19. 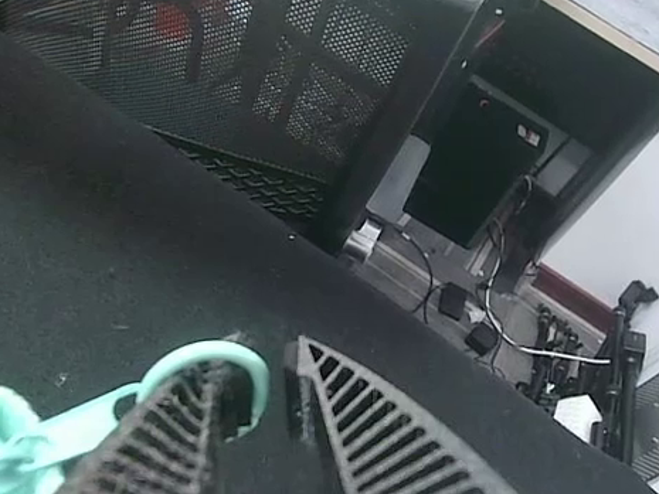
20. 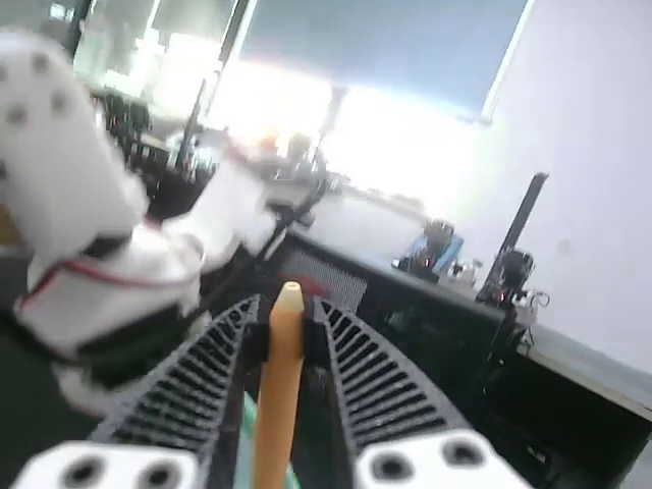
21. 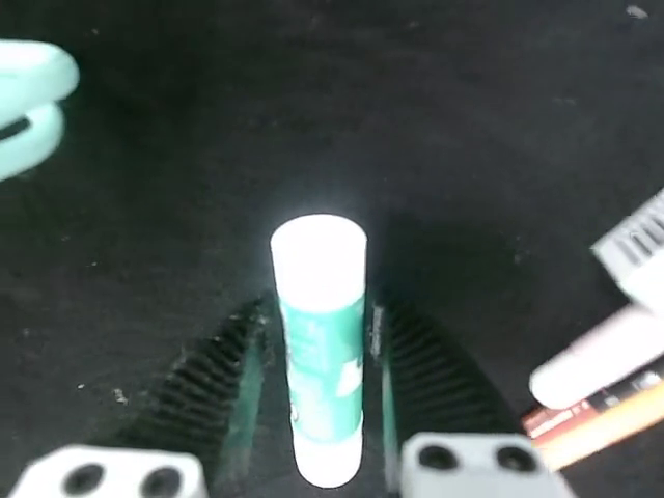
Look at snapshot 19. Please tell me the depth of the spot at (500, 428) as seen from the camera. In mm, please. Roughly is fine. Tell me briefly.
Roughly 395mm.

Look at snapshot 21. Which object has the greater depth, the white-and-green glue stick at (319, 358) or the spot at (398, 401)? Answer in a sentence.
My answer is the white-and-green glue stick at (319, 358).

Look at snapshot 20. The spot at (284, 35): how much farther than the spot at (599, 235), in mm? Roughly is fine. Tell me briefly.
Around 762mm, I think.

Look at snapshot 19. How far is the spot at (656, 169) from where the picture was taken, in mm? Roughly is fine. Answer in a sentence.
The spot at (656, 169) sits about 1538mm away.

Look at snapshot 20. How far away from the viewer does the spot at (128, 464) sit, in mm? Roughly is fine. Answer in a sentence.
The spot at (128, 464) sits about 73mm away.

